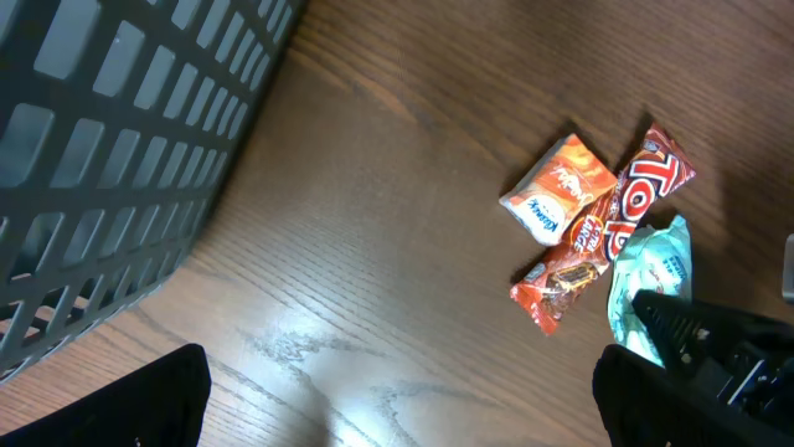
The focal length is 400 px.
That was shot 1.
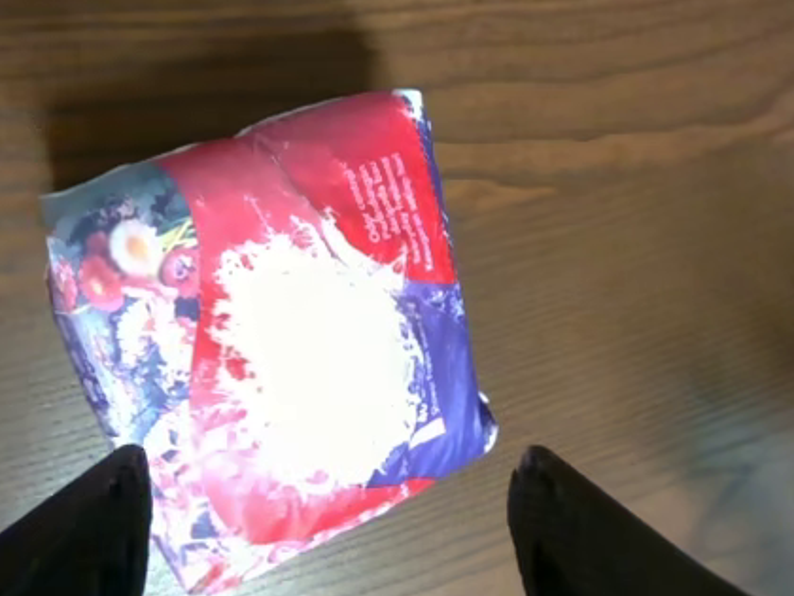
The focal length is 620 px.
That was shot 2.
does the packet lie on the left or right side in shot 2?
left

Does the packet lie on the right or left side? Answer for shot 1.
right

